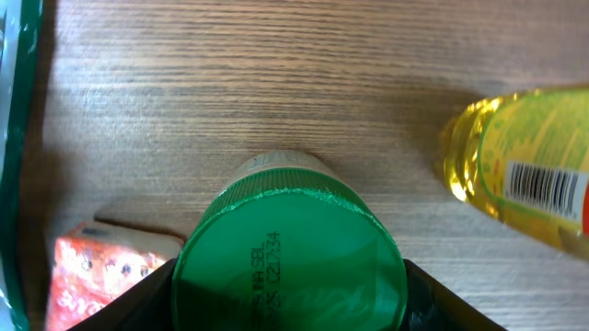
Q: What direction should the gripper shift laterally to get farther from the bottle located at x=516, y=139?
A: Left.
Q: right or left: where does the green-capped container located at x=291, y=262 have to go to get to the bottle?
A: Right.
Q: would the green-capped container located at x=291, y=262 travel farther from the camera or closer to it on its way to the bottle?
A: Farther.
Q: In the image, is the bottle down or up with respect to the green-capped container located at x=291, y=262?
A: Up.
